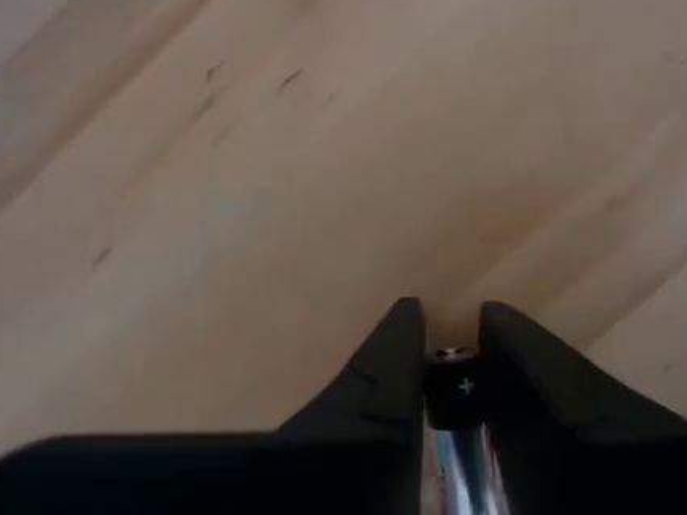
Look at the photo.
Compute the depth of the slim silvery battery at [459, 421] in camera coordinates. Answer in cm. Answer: 9
